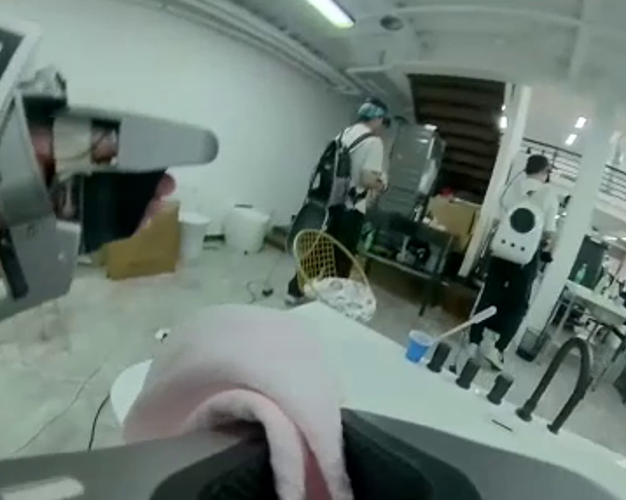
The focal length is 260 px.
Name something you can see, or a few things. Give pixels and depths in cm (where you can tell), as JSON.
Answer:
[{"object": "bathtub", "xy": [394, 350], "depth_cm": 78.4}, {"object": "cloth", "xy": [270, 378]}]

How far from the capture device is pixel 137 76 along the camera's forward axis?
223.4 cm

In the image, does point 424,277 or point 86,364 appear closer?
point 86,364

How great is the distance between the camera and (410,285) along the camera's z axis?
2.932 metres

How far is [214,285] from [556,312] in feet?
11.368

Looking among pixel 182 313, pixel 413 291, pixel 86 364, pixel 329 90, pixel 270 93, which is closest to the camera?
pixel 86 364

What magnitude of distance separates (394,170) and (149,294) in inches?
123.57

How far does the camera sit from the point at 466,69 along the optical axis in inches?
96.92

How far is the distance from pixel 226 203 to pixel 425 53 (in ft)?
10.285

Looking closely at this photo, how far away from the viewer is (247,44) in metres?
2.948

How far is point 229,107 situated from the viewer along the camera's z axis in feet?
10.201

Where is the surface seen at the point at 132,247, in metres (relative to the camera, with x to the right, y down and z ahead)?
(-1.537, -0.052, 2.023)

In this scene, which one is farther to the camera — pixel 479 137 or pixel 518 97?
pixel 479 137

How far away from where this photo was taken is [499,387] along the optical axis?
0.622 metres

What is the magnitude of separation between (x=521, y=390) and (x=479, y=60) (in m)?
3.286

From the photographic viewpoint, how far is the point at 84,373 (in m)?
0.987

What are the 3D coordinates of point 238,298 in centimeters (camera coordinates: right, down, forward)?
(-63.4, 40.1, 217.8)

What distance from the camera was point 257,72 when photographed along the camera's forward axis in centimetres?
320.2
